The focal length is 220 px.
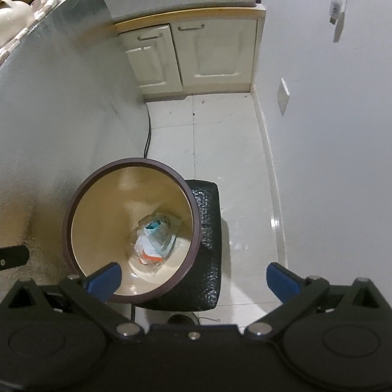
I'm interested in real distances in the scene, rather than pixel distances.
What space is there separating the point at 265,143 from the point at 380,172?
0.715m

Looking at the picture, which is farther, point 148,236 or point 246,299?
point 246,299

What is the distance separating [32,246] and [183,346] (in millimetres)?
398

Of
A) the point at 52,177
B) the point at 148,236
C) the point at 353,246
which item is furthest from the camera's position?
the point at 148,236

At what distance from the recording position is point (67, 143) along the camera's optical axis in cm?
43.9

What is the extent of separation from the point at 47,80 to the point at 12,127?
5.73 inches

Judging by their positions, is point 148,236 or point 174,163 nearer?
point 148,236

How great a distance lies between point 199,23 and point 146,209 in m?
0.742

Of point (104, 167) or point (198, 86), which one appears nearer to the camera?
point (104, 167)

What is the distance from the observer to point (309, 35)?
14.65 inches

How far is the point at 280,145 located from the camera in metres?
0.753

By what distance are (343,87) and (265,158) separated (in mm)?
632

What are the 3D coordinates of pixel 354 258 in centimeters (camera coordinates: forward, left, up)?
(32.2, -29.1, -10.9)

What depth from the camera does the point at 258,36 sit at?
0.736 meters

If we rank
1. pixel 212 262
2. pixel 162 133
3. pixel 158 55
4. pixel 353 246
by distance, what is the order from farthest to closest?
1. pixel 162 133
2. pixel 158 55
3. pixel 212 262
4. pixel 353 246

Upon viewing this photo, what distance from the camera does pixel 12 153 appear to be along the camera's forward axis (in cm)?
27.4

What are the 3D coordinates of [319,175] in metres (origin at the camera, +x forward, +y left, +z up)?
(0.475, -0.292, 0.052)

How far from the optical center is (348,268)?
1.129 feet

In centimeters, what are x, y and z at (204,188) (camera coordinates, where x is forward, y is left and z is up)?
(65.6, -2.5, 2.3)

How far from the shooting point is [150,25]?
2.234 feet

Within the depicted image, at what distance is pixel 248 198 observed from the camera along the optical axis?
0.888 metres

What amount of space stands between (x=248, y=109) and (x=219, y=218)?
677 mm

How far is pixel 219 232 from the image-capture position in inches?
24.28
